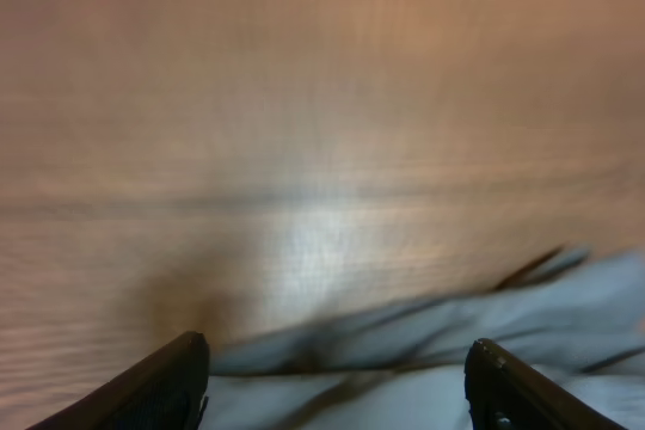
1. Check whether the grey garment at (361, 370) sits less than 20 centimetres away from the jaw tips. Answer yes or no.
yes
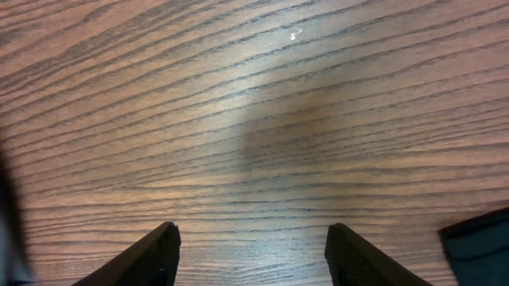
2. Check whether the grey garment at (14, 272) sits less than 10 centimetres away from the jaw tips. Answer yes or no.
no
